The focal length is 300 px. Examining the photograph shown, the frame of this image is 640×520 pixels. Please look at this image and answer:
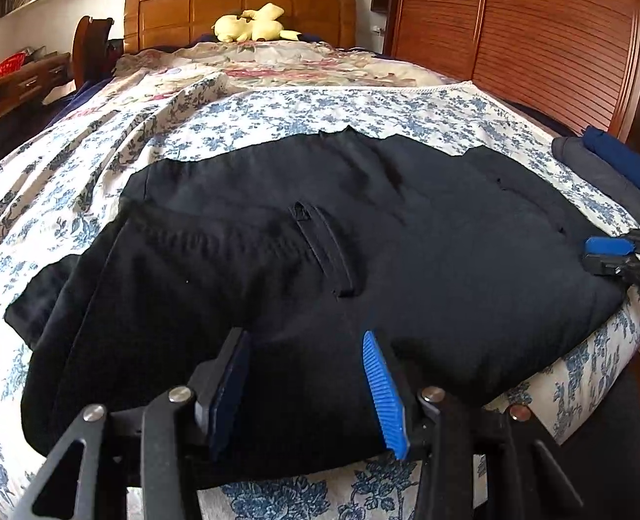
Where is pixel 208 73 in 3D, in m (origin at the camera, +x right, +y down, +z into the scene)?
(-0.384, -0.654, 0.864)

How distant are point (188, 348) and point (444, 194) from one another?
22.6 centimetres

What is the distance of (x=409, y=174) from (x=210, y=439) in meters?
0.267

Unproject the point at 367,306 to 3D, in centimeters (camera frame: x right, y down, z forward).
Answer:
(2.4, 2.4, 15.1)

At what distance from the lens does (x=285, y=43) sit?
1.282m

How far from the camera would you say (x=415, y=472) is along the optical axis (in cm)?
11.4

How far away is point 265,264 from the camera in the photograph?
0.161 m

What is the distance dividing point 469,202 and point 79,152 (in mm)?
555

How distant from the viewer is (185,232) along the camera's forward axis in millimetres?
170

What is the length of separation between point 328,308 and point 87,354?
0.379 feet

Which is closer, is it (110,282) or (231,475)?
(231,475)

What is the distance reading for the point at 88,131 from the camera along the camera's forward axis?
42.3 cm

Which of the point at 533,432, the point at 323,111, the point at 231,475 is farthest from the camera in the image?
the point at 323,111

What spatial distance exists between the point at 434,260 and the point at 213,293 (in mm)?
128

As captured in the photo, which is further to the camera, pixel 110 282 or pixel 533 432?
pixel 110 282

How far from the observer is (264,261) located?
0.163 m

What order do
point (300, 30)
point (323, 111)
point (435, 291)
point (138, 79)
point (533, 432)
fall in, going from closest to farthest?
point (533, 432) → point (435, 291) → point (323, 111) → point (138, 79) → point (300, 30)

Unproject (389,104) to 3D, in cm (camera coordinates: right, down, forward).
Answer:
(16.3, -36.0, 62.7)

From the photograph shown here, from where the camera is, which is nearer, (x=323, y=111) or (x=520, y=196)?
(x=520, y=196)

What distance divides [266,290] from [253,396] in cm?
5.6

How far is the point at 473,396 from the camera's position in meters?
0.124

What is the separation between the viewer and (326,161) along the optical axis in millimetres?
268

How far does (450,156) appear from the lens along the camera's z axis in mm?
299
